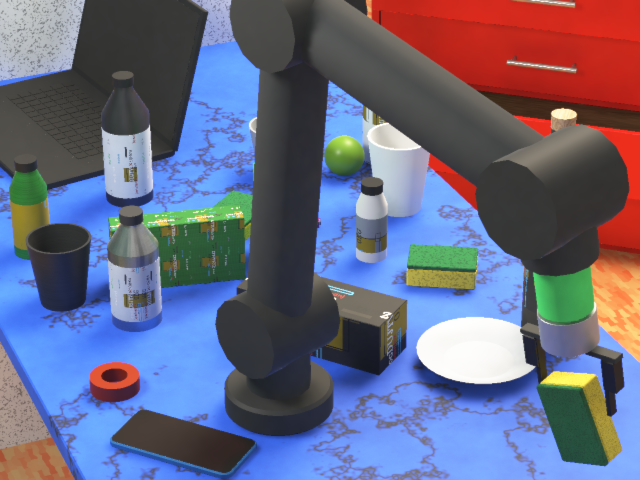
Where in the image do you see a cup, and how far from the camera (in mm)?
(398, 169), 2687 mm

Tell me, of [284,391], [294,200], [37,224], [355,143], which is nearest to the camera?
[294,200]

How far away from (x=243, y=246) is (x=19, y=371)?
34.5 centimetres

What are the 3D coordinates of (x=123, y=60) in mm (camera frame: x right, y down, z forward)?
(-307, -280, 3022)

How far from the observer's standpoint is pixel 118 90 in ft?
8.854

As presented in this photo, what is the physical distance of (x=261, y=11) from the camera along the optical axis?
1.998 metres

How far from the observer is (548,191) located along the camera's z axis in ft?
5.743

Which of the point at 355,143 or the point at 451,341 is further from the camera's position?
the point at 355,143

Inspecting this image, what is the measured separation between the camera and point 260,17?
2.003m

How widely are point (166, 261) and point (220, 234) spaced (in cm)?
7.9

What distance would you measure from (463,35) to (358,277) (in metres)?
1.488

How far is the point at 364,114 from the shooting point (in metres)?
2.843

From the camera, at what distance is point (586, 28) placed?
12.522 feet

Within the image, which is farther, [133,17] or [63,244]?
[133,17]

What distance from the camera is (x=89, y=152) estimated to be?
289.0 cm

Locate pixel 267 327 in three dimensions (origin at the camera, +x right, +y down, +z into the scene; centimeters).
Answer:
(-5.9, 9.9, 218.6)

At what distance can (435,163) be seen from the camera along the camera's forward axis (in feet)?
13.213

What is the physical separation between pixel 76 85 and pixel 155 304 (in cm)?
74.7
